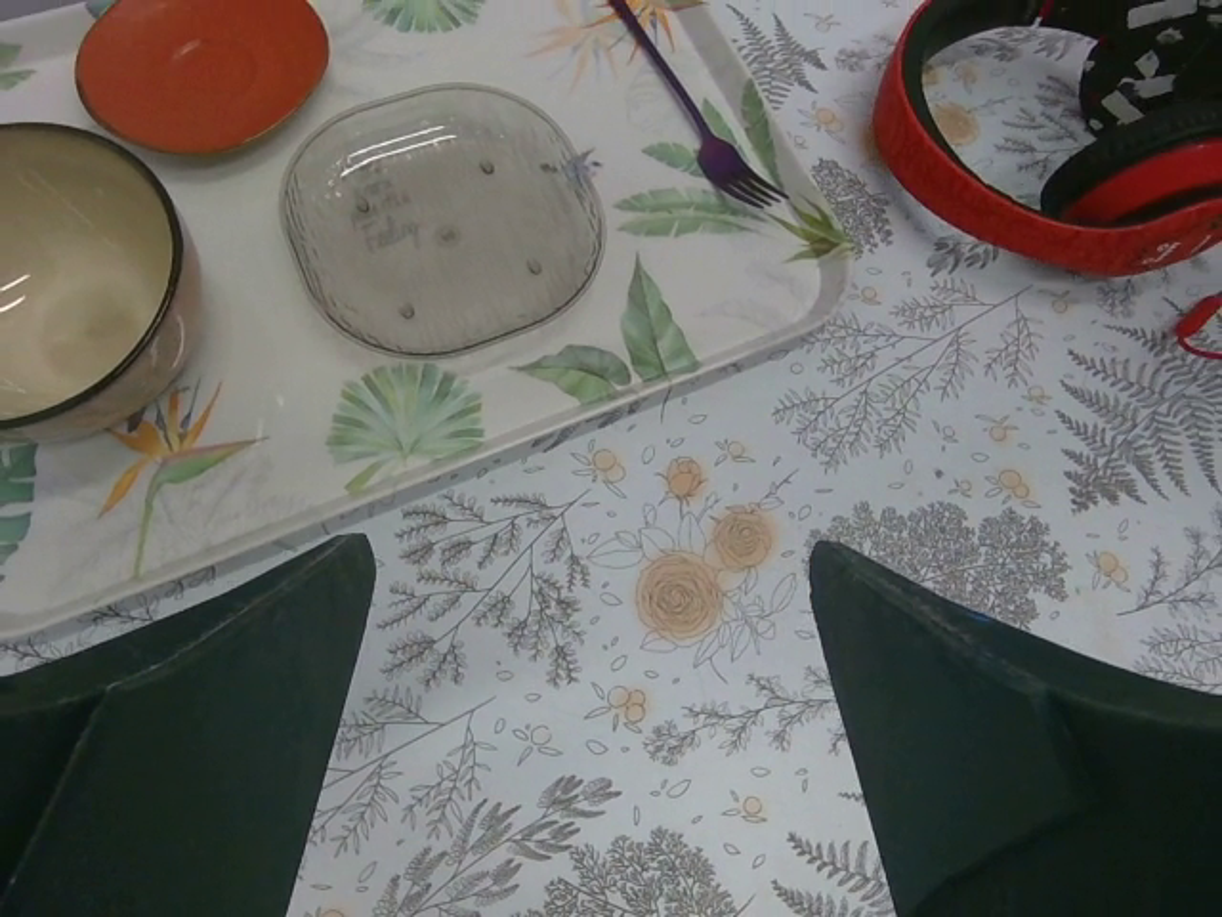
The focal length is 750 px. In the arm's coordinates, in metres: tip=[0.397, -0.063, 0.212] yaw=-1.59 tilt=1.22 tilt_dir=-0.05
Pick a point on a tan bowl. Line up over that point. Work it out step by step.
Tan bowl: pixel (100, 268)
Spot straight below the gripper: (551, 649)
Offset right in the picture ≈ -0.208 m
Offset up in the picture ≈ 0.158 m
Picture right, in the arm's axes = (cos(yaw), sin(yaw)) = (cos(-1.59), sin(-1.59)) = (-0.019, -1.000)
Picture up, in the arm's axes = (-sin(yaw), cos(yaw)) = (1.000, -0.019)
Move = offset right × picture right + offset up × picture up = -0.208 × (-0.019, -1.000) + 0.158 × (1.000, -0.019) = (0.162, 0.205) m
New position = tip + move = (0.397, -0.063) + (0.162, 0.205) = (0.559, 0.142) m
Length of the move = √(0.162² + 0.205²) = 0.261 m
Lined up before moving (within 0.02 m)? 0.261 ≥ 0.02, so no
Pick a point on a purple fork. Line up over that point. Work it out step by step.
Purple fork: pixel (718, 161)
Spot straight below the gripper: (551, 649)
Offset right in the picture ≈ 0.081 m
Offset up in the picture ≈ 0.256 m
Picture right, in the arm's axes = (cos(yaw), sin(yaw)) = (cos(-1.59), sin(-1.59)) = (-0.019, -1.000)
Picture up, in the arm's axes = (-sin(yaw), cos(yaw)) = (1.000, -0.019)
Move = offset right × picture right + offset up × picture up = 0.081 × (-0.019, -1.000) + 0.256 × (1.000, -0.019) = (0.254, -0.086) m
New position = tip + move = (0.397, -0.063) + (0.254, -0.086) = (0.651, -0.149) m
Length of the move = √(0.254² + (-0.086)²) = 0.268 m
Lined up before moving (within 0.02 m)? 0.268 ≥ 0.02, so no
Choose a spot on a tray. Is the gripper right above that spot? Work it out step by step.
Tray: pixel (291, 425)
Spot straight below the gripper: (551, 649)
Offset right in the picture ≈ -0.122 m
Offset up in the picture ≈ 0.097 m
Picture right, in the arm's axes = (cos(yaw), sin(yaw)) = (cos(-1.59), sin(-1.59)) = (-0.019, -1.000)
Picture up, in the arm's axes = (-sin(yaw), cos(yaw)) = (1.000, -0.019)
Move = offset right × picture right + offset up × picture up = -0.122 × (-0.019, -1.000) + 0.097 × (1.000, -0.019) = (0.099, 0.120) m
New position = tip + move = (0.397, -0.063) + (0.099, 0.120) = (0.496, 0.057) m
Length of the move = √(0.099² + 0.120²) = 0.156 m
Lined up (within 0.02 m)? 0.156 ≥ 0.02, so no
